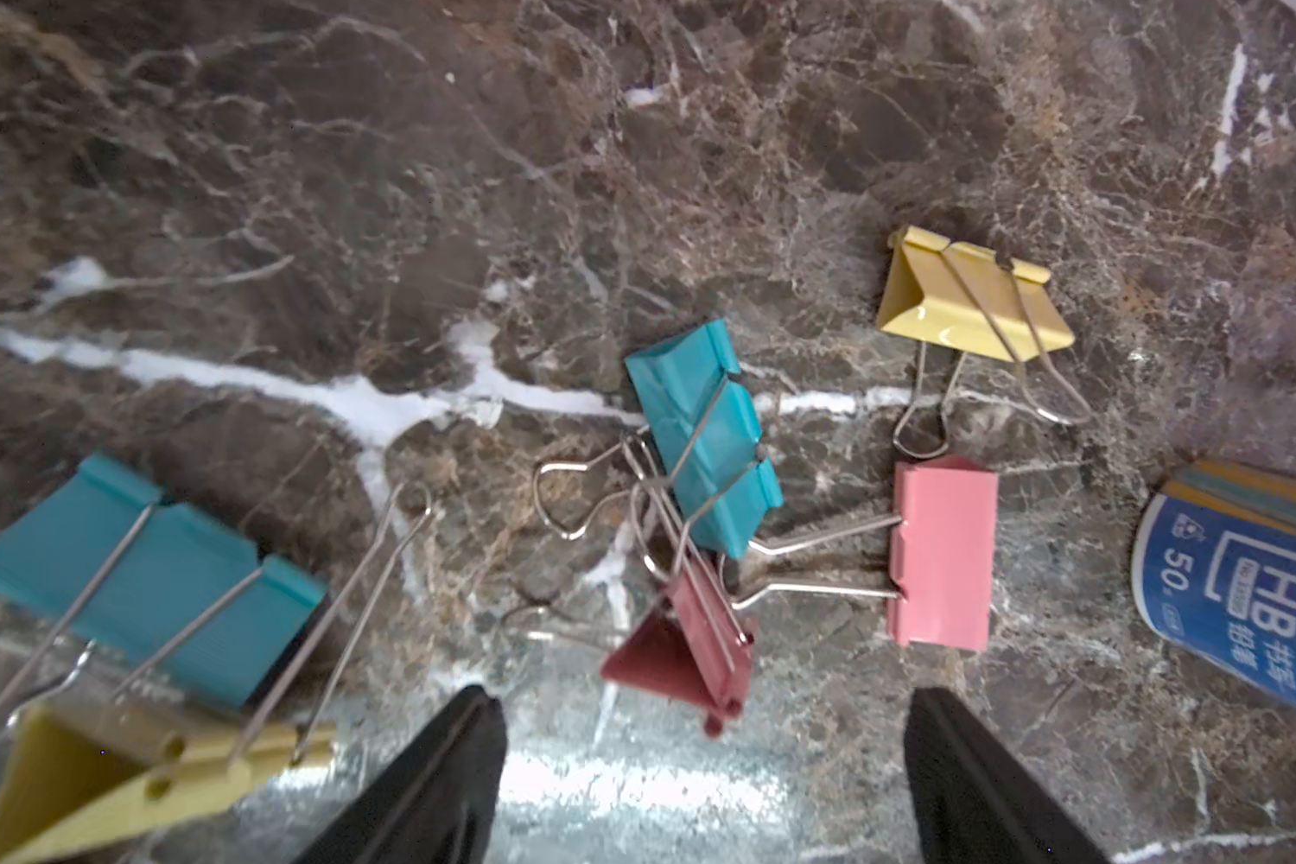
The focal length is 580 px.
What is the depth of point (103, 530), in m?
0.114
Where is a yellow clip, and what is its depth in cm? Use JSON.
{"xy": [927, 308], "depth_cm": 14.8}
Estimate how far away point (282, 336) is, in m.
0.126
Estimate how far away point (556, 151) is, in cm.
13.7
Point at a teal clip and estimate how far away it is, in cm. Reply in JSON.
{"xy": [685, 373], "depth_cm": 14.0}
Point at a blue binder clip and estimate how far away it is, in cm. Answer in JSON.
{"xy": [162, 578], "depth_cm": 11.5}
